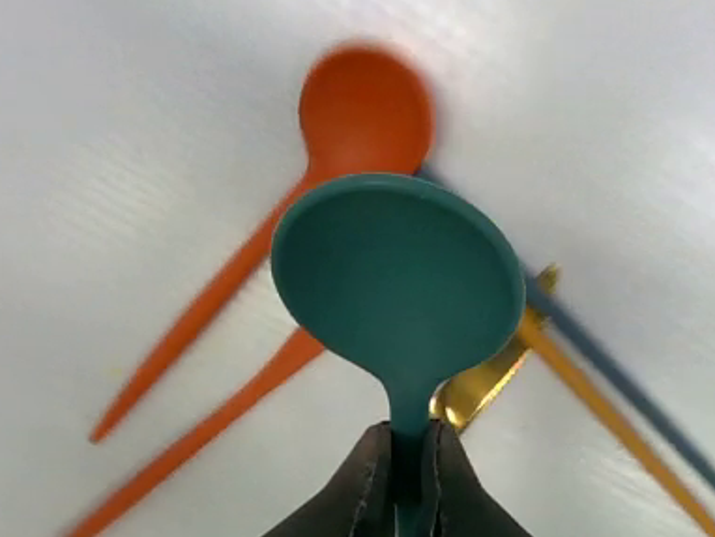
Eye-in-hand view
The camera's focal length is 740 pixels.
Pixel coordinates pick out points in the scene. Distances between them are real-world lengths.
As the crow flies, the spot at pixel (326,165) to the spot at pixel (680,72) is 11.0 cm.
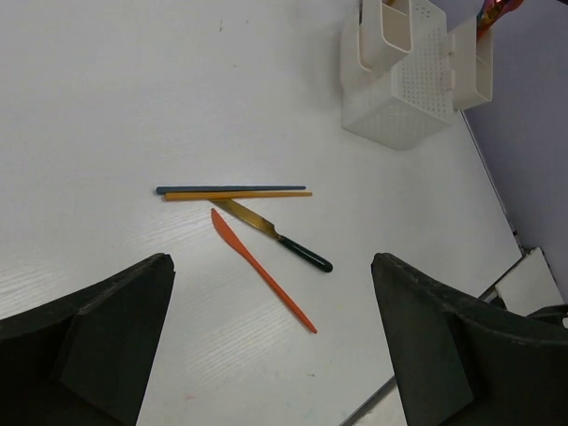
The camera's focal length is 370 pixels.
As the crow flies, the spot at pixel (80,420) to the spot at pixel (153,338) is 4.5 cm.
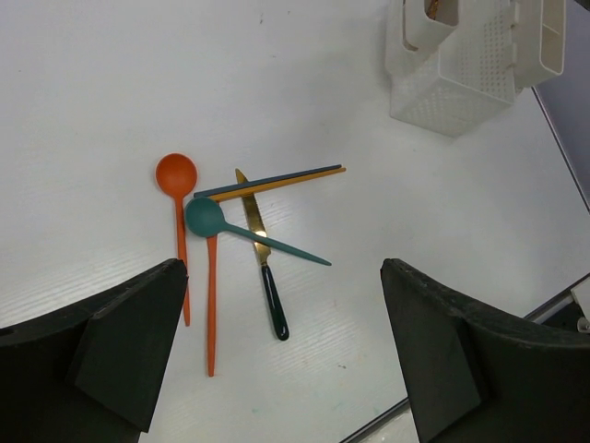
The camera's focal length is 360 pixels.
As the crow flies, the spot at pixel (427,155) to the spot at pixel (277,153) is 22.7 cm.
